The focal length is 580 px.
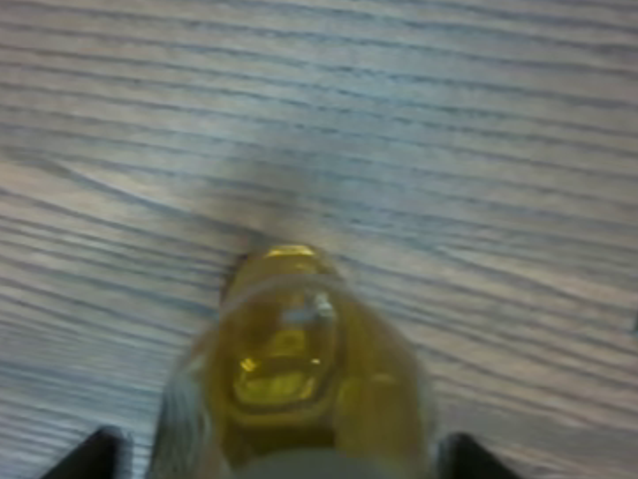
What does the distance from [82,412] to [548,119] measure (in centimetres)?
19.8

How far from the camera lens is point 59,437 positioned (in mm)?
199

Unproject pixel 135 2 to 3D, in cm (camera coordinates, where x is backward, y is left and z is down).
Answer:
(-19.5, 6.3, -8.1)

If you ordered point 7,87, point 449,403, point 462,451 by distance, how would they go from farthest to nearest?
point 449,403, point 7,87, point 462,451

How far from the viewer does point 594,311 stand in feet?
0.709

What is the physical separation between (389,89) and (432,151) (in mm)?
27

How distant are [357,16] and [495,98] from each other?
5.7 cm

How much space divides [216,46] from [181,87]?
1.9cm

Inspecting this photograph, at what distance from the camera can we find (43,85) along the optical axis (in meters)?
0.193

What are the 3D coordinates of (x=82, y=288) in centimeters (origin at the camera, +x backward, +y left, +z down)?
(-19.7, 8.3, 1.7)

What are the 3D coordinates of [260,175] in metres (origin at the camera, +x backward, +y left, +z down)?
(-0.202, 0.021, -0.022)

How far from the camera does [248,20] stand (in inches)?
7.82

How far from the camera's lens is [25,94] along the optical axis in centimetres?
19.2

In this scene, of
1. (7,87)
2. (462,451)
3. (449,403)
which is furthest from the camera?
(449,403)

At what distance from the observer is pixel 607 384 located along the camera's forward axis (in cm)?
21.8

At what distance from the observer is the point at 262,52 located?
0.655 ft

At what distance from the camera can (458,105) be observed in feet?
0.680

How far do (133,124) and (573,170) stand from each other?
0.159 meters

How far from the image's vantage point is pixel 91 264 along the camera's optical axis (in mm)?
197

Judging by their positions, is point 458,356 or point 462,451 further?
point 458,356

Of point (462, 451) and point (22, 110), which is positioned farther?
point (22, 110)

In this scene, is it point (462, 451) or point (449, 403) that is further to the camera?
point (449, 403)

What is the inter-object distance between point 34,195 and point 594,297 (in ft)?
0.674
